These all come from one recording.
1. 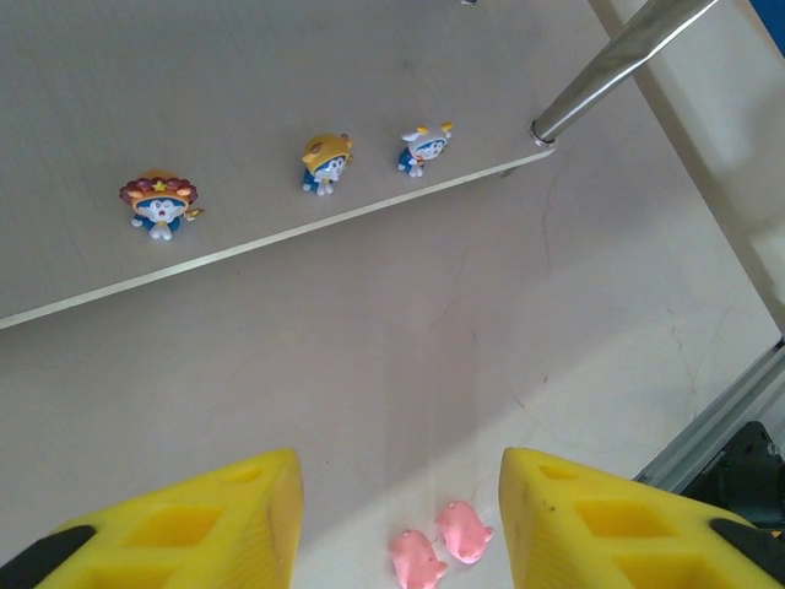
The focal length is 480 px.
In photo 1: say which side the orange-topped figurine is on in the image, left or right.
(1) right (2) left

(2)

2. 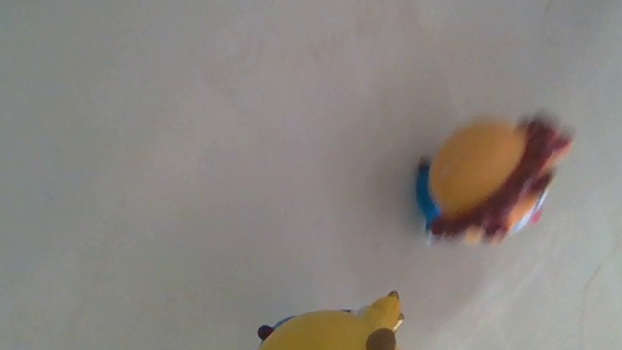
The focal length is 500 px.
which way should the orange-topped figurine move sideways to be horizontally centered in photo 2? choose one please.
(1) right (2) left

(2)

